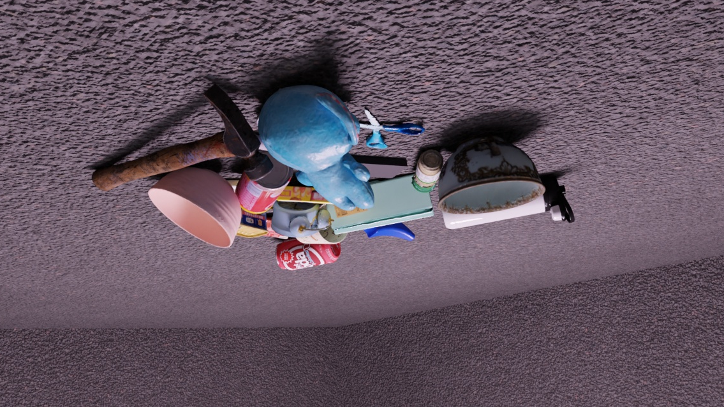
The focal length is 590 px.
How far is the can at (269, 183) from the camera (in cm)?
89.2
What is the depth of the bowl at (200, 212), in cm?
90.0
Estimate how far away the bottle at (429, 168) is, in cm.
95.5
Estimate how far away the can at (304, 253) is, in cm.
135.6
